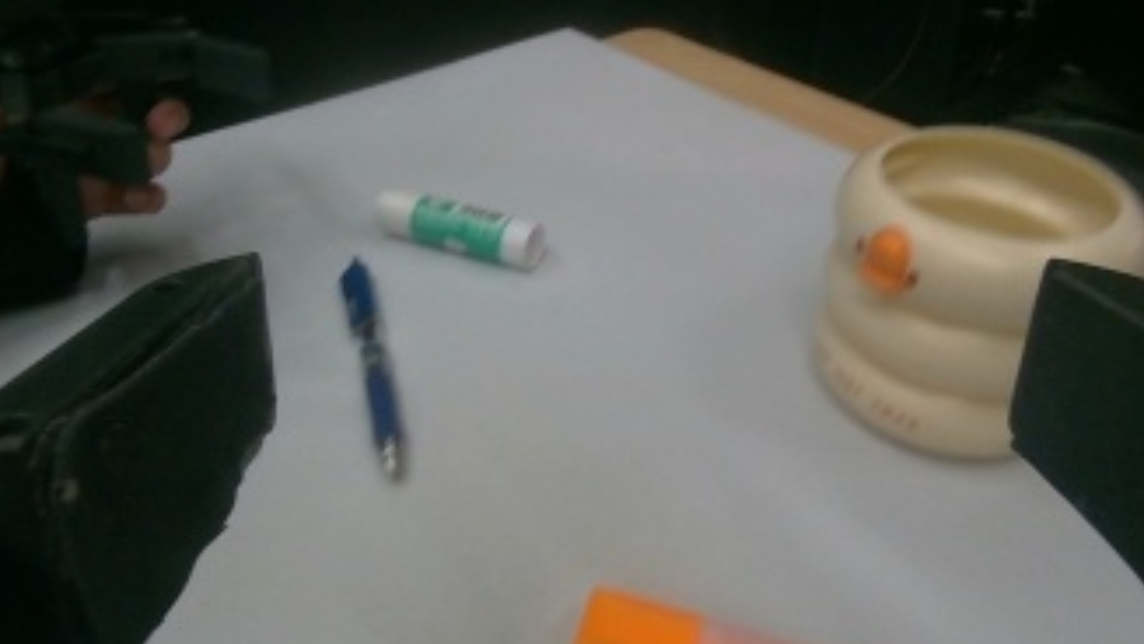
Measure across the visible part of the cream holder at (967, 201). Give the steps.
Physical size ≈ 12.9 cm
Edges: (856, 411), (1051, 142)
Apparent size = √((1051 − 856)² + (411 − 142)²) = 332 px
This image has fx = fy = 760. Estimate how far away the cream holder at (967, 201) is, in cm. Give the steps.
Depth = focal length × physical size / apparent size = 760 × 12.9 / 332 = 29.5 cm
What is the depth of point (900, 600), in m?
0.247
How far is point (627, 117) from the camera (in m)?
0.549
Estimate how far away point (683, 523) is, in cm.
27.5
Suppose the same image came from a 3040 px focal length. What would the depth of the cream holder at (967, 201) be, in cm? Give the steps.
Depth = focal length × physical size / apparent size = 3040 × 12.9 / 332 = 118.1 cm
